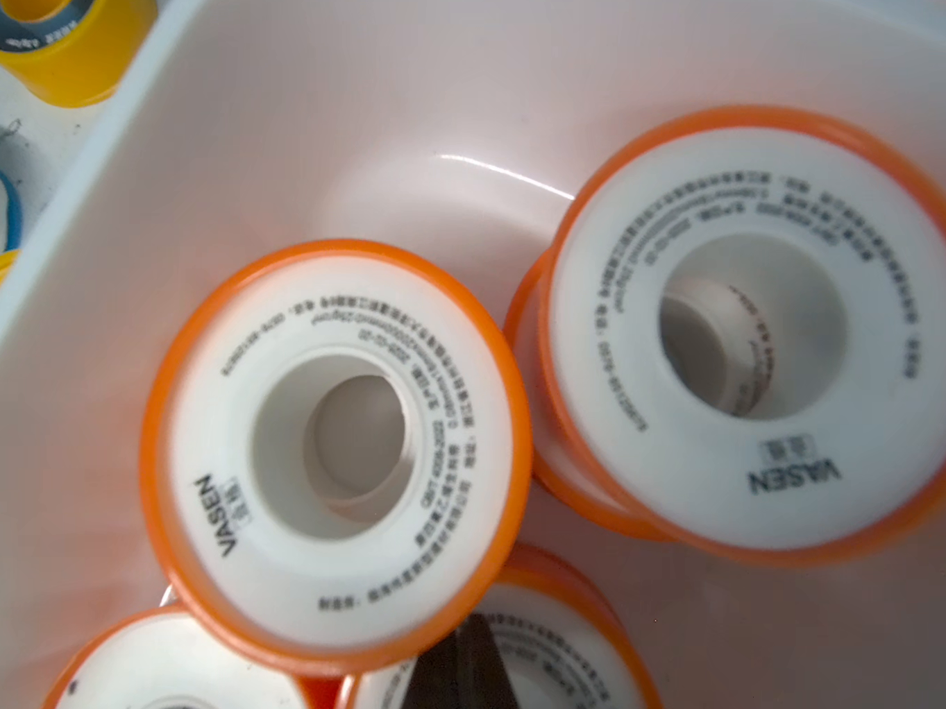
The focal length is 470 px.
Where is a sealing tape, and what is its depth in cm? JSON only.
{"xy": [766, 373], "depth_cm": 9.3}
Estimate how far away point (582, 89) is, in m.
0.110
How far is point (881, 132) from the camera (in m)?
0.082
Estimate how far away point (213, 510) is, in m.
0.080
